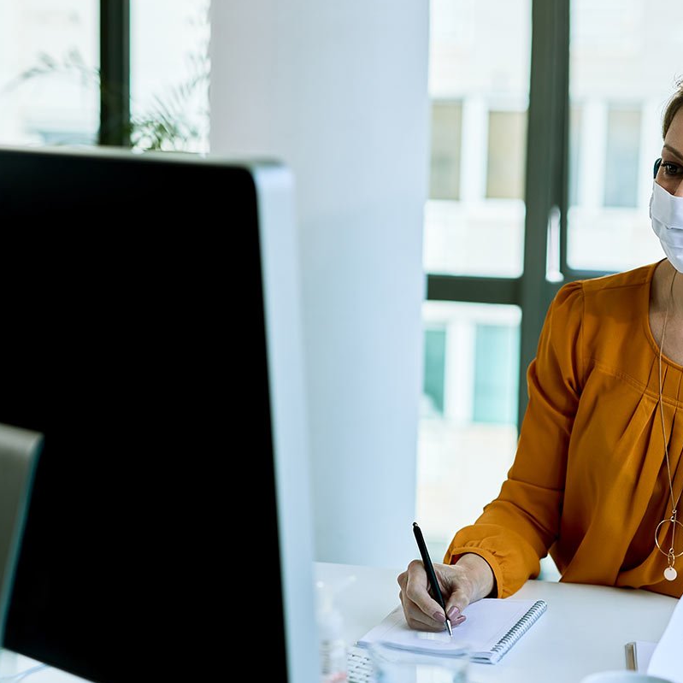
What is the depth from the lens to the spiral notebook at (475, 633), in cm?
160.4
